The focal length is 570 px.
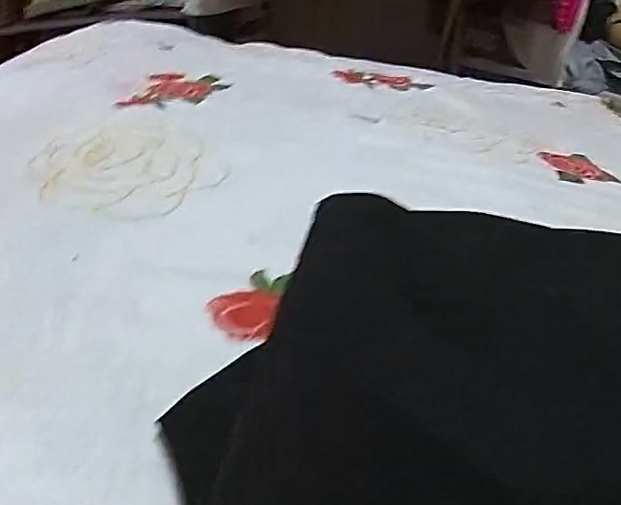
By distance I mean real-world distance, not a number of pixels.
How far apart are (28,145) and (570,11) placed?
1.007 meters

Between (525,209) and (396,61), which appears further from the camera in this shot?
(396,61)

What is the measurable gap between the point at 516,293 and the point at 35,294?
0.270 m

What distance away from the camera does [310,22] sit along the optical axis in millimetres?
1551

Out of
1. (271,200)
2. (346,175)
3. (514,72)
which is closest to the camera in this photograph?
(271,200)

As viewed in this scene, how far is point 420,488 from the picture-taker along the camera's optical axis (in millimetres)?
151

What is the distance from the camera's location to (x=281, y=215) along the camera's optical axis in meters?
0.429

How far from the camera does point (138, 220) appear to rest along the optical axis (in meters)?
0.403

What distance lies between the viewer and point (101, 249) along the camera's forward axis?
0.367 meters

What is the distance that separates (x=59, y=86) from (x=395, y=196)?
17.93 inches

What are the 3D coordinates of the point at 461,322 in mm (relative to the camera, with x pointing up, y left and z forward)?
(-27, -60, 217)

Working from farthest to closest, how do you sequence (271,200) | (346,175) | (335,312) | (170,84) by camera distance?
1. (170,84)
2. (346,175)
3. (271,200)
4. (335,312)

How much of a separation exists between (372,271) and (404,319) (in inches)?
1.28

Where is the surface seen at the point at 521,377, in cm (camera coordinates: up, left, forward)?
(-4.4, -7.7, 19.2)

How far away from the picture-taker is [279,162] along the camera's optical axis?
1.697 feet

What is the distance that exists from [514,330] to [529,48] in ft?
4.111

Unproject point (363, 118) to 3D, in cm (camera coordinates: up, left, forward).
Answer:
(16.1, -5.9, 65.9)

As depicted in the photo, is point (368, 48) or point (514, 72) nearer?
point (514, 72)

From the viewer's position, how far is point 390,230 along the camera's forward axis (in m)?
0.271

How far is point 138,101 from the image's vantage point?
2.131ft

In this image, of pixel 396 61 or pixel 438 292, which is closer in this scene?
pixel 438 292

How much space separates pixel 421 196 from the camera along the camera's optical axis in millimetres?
482

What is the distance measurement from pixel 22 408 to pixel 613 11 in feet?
5.645
